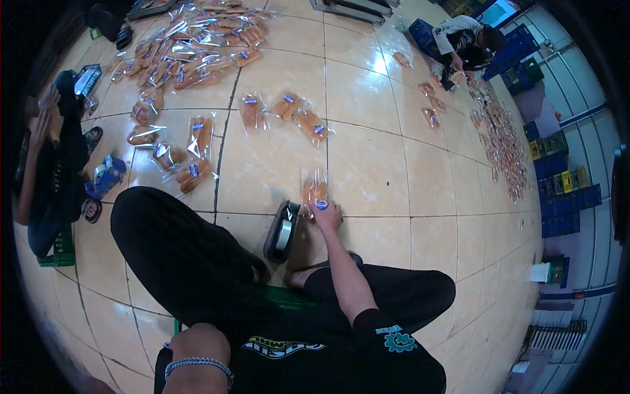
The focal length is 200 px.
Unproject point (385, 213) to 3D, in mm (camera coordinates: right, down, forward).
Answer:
(275, 83, 824)

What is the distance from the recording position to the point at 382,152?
871mm

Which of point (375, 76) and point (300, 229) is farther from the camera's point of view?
point (375, 76)

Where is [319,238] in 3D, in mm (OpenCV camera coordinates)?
(-5, 158, 714)

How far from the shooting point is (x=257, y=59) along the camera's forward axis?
0.766 m

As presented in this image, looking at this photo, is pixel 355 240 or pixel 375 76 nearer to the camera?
pixel 355 240

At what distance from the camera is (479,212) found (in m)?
1.079

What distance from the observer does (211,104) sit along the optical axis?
25.94 inches

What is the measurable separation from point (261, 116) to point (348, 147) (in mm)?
371

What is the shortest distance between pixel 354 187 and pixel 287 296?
47.5 centimetres

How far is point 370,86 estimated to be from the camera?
942mm

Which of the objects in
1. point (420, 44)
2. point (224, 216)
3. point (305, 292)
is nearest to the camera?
point (305, 292)

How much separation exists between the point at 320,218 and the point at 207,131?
20.03 inches

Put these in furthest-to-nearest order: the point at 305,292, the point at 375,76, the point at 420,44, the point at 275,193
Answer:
the point at 420,44
the point at 375,76
the point at 275,193
the point at 305,292

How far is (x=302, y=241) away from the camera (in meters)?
0.700

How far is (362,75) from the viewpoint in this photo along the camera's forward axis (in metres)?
0.947

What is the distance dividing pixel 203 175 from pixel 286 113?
1.298 feet

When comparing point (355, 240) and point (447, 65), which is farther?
point (447, 65)

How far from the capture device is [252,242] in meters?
0.635

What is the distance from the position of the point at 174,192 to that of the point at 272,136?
0.414 meters

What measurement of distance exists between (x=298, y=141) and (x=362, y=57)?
724mm

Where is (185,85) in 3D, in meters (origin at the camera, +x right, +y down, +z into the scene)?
(-0.568, -0.457, 0.610)

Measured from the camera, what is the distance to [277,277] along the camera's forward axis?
644 mm
